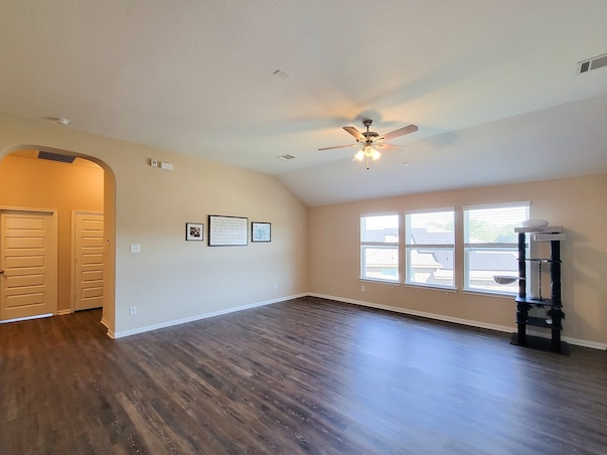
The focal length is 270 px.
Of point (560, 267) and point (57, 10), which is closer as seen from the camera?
point (57, 10)

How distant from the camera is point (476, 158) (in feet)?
13.7

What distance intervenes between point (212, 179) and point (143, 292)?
2.31 metres

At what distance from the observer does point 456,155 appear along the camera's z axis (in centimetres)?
423

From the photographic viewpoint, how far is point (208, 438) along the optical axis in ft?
6.74

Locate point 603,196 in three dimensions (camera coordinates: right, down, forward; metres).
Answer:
(4.22, -0.44, 3.88)

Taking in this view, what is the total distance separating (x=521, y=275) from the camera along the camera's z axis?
4173 millimetres

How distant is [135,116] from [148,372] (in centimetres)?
300

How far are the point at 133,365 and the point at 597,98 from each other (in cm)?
586

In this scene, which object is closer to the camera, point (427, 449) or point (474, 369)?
point (427, 449)

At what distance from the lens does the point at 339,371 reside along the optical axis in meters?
3.10

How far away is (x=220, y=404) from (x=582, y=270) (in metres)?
5.07

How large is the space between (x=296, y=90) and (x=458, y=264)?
4.25m

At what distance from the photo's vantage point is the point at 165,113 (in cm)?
321

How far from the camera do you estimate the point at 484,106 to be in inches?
119

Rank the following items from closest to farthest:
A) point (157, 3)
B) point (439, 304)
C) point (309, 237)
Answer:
point (157, 3) → point (439, 304) → point (309, 237)

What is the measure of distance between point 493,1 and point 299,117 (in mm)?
2021

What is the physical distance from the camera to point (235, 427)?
7.15ft

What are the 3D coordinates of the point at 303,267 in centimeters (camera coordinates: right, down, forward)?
(0, 105, 727)

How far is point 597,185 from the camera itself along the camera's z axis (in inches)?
154

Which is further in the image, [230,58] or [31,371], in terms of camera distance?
[31,371]

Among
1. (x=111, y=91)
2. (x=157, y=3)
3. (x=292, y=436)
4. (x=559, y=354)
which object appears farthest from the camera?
(x=559, y=354)

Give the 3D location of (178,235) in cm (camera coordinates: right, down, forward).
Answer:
(-220, 13, 477)
